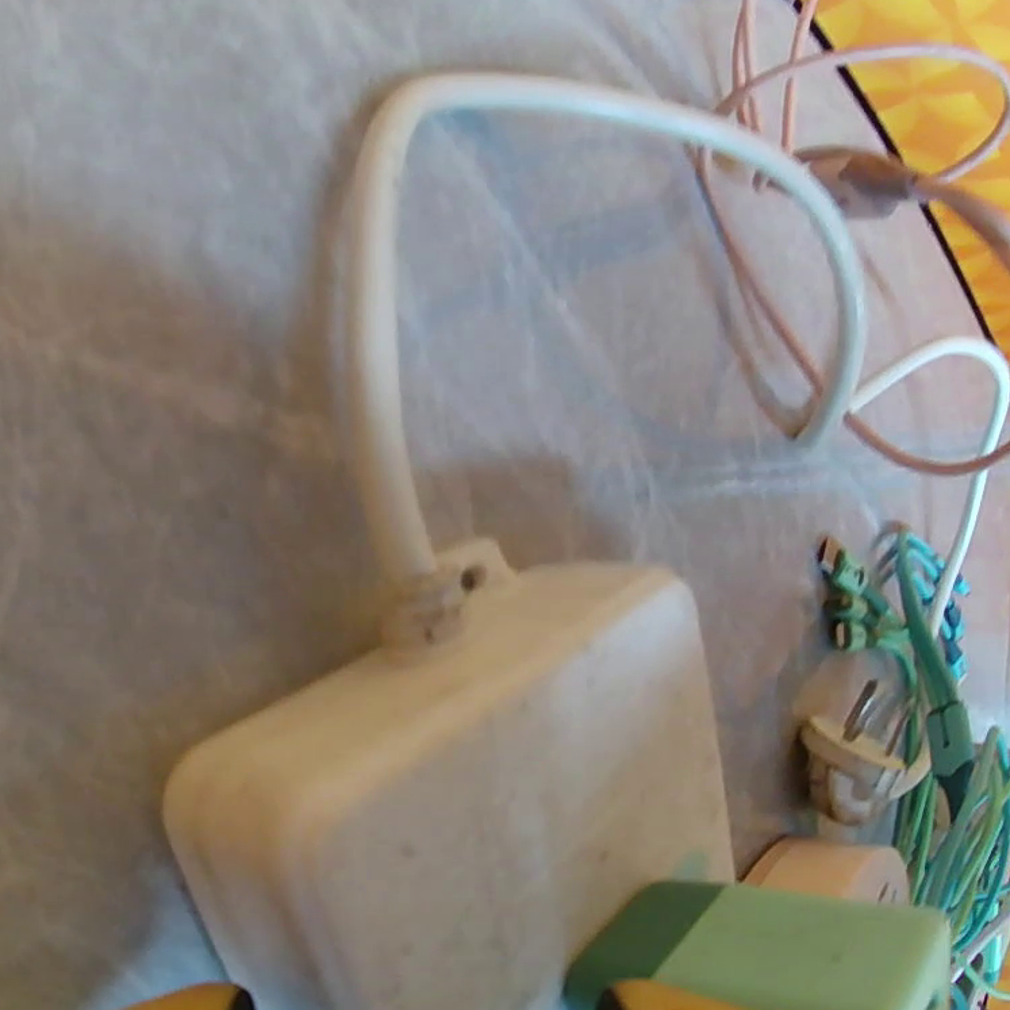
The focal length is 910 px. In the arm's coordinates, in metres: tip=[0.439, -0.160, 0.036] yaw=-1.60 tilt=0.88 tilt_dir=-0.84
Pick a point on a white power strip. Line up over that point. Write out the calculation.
White power strip: at (400, 848)
Where the gripper would land: (353, 973)
Gap right in the image ≈ 0.001 m
Gap up in the image ≈ 0.016 m
Image right, in the arm's axes = (cos(yaw), sin(yaw)) = (cos(-1.60), sin(-1.60)) = (-0.029, -1.000)
Image up, in the arm's axes = (-sin(yaw), cos(yaw)) = (1.000, -0.029)
Move = gap right × image right + gap up × image up = 0.001 × (-0.029, -1.000) + 0.016 × (1.000, -0.029) = (0.016, -0.001) m
Goal = tip + move = (0.439, -0.160) + (0.016, -0.001) = (0.455, -0.161) m
Distance to move = √(0.016² + (-0.001)²) = 0.016 m
Already lined up (within 0.02 m)? 0.016 < 0.02, so yes
